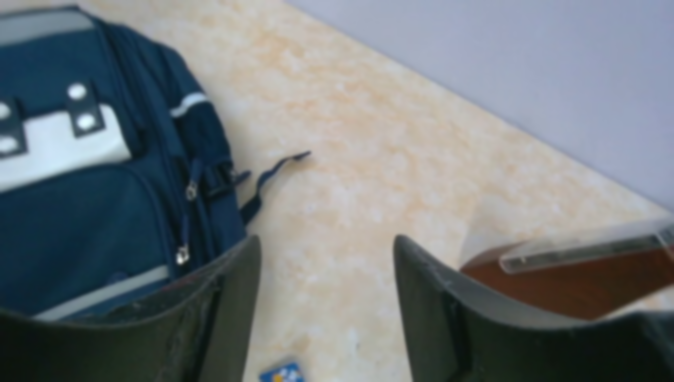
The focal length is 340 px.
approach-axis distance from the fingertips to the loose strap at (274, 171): 20.8cm
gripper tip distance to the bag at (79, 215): 22.4cm
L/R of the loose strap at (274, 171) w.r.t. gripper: Left
